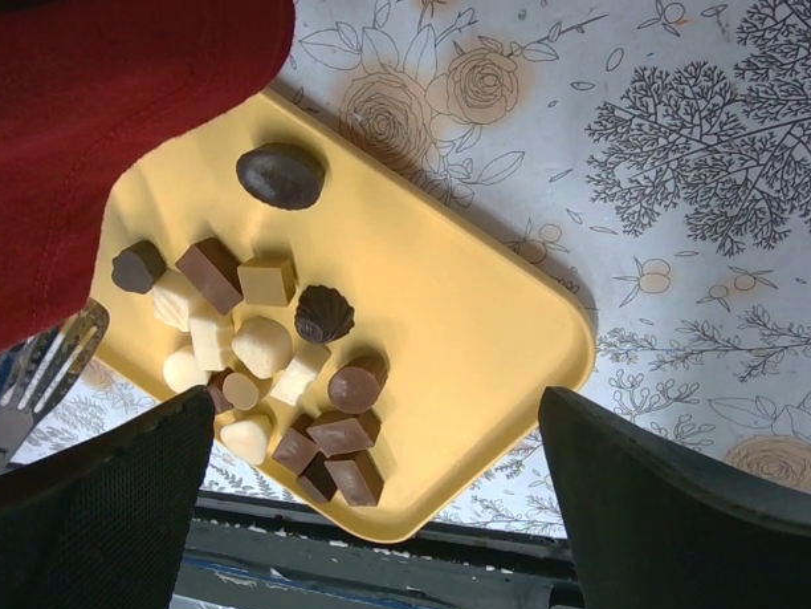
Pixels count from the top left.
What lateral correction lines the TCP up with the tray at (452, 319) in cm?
Right by 3.3 cm

